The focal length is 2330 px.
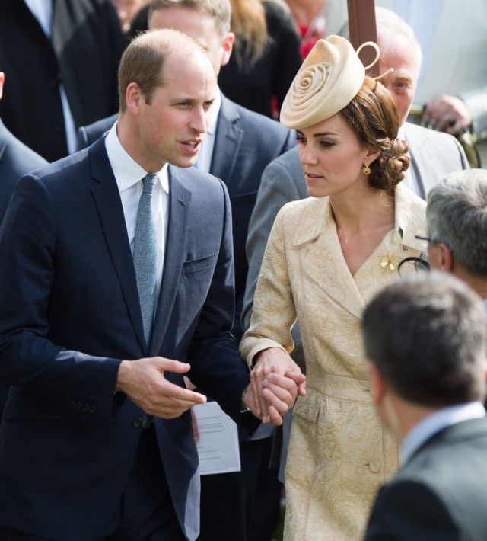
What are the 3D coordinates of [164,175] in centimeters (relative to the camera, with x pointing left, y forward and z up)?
(27, 797, 32)

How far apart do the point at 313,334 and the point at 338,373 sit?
0.52 feet

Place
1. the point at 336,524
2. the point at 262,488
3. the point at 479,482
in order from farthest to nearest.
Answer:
the point at 262,488 > the point at 336,524 > the point at 479,482

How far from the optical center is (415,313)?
14.7 feet

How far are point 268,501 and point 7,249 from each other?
154 inches

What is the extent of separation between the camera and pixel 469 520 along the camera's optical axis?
165 inches

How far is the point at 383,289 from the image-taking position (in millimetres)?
4758

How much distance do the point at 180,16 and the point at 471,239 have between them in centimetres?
454

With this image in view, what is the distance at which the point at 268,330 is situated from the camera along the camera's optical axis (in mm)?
7742

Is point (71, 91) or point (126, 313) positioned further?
point (71, 91)

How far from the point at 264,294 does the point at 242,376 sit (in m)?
0.29

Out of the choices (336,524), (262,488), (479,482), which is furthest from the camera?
(262,488)

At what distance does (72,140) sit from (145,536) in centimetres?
436

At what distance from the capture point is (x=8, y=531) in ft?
24.7

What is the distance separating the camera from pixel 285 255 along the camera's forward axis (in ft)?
25.6

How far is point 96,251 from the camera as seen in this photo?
292 inches

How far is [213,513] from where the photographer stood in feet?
32.3

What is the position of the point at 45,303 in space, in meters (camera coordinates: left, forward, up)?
(0.62, 7.29, -0.10)

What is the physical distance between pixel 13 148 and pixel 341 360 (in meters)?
2.11

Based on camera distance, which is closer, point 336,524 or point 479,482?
point 479,482

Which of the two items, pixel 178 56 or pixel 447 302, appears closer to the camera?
pixel 447 302

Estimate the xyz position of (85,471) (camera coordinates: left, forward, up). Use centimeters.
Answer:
(51, 753, -65)

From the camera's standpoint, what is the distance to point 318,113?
7391mm
